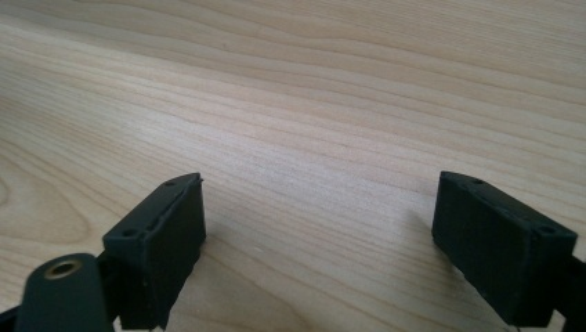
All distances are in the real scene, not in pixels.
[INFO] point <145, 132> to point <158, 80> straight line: 3.0 centimetres
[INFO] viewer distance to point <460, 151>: 12.3 centimetres
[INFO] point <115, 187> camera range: 11.6 centimetres
